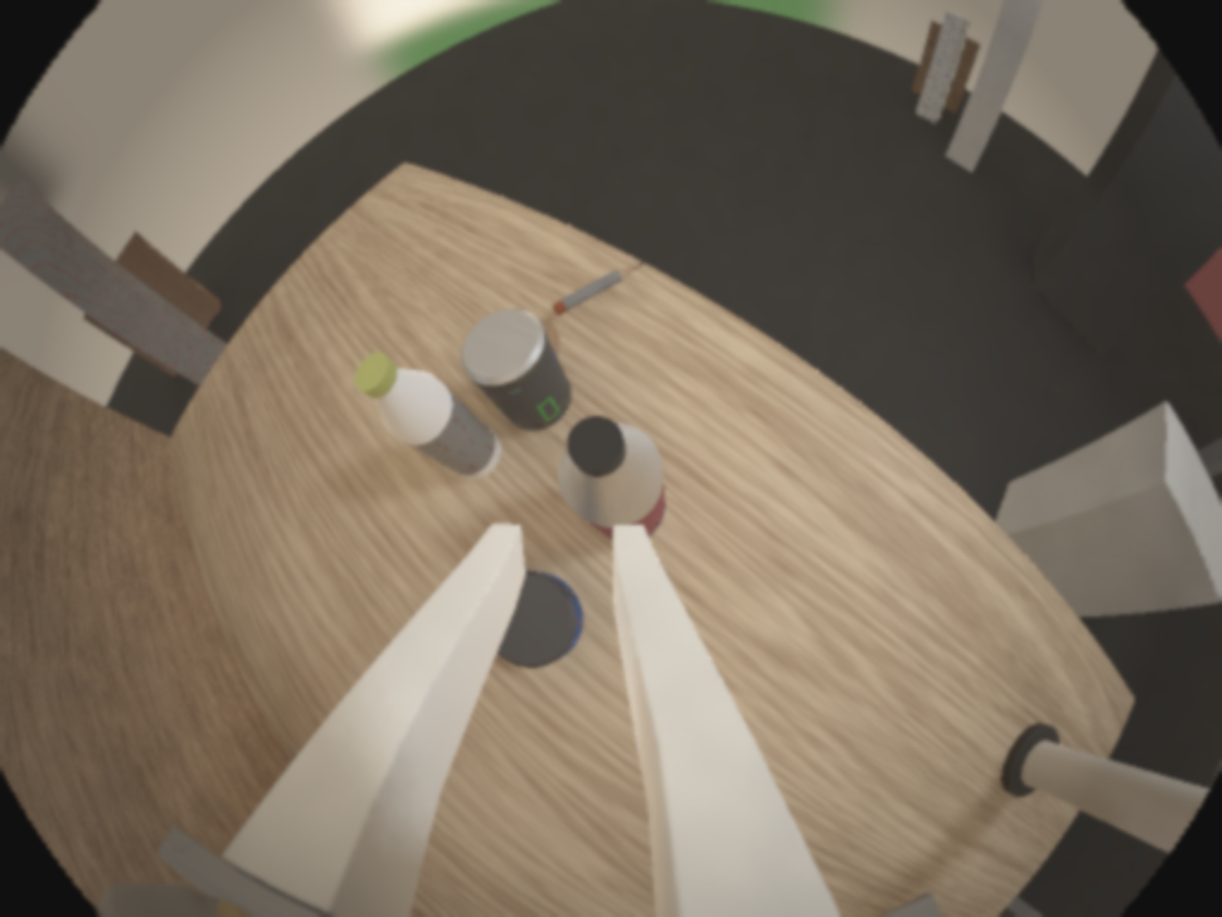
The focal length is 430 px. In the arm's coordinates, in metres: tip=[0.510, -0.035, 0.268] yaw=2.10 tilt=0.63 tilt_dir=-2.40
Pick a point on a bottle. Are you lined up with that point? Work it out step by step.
Bottle: at (616, 488)
Where the gripper would land, going straight down: (640, 578)
Offset right in the image ~ -0.002 m
Offset up in the image ~ 0.046 m
Image right, in the arm's axes = (cos(yaw), sin(yaw)) = (cos(2.10), sin(2.10)) = (-0.505, 0.863)
Image up, in the arm's axes = (-sin(yaw), cos(yaw)) = (-0.863, -0.505)
Move = offset right * image right + offset up * image up = -0.002 * (-0.505, 0.863) + 0.046 * (-0.863, -0.505) = (-0.039, -0.025) m
Goal = tip + move = (0.510, -0.035) + (-0.039, -0.025) = (0.471, -0.060) m
Length of the move = sqrt((-0.039)**2 + (-0.025)**2) = 0.046 m
Lined up (within 0.02 m)? 0.046 >= 0.02, so no
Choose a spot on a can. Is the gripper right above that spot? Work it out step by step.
Can: at (542, 622)
Where the gripper would land, going straight down: (640, 578)
Offset right in the image ~ -0.079 m
Offset up in the image ~ -0.037 m
Image right, in the arm's axes = (cos(yaw), sin(yaw)) = (cos(2.10), sin(2.10)) = (-0.505, 0.863)
Image up, in the arm's axes = (-sin(yaw), cos(yaw)) = (-0.863, -0.505)
Move = offset right * image right + offset up * image up = -0.079 * (-0.505, 0.863) + (-0.037) * (-0.863, -0.505) = (0.072, -0.049) m
Goal = tip + move = (0.510, -0.035) + (0.072, -0.049) = (0.582, -0.084) m
Length of the move = sqrt(0.072**2 + (-0.049)**2) = 0.087 m
Lined up (within 0.02 m)? 0.087 >= 0.02, so no
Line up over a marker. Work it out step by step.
Marker: at (593, 290)
Where the gripper would land, going straight down: (640, 578)
Offset right in the image ~ -0.042 m
Offset up in the image ~ 0.306 m
Image right, in the arm's axes = (cos(yaw), sin(yaw)) = (cos(2.10), sin(2.10)) = (-0.505, 0.863)
Image up, in the arm's axes = (-sin(yaw), cos(yaw)) = (-0.863, -0.505)
Move = offset right * image right + offset up * image up = -0.042 * (-0.505, 0.863) + 0.306 * (-0.863, -0.505) = (-0.243, -0.191) m
Goal = tip + move = (0.510, -0.035) + (-0.243, -0.191) = (0.267, -0.226) m
Length of the move = sqrt((-0.243)**2 + (-0.191)**2) = 0.309 m
Already lined up (within 0.02 m)? 0.309 >= 0.02, so no
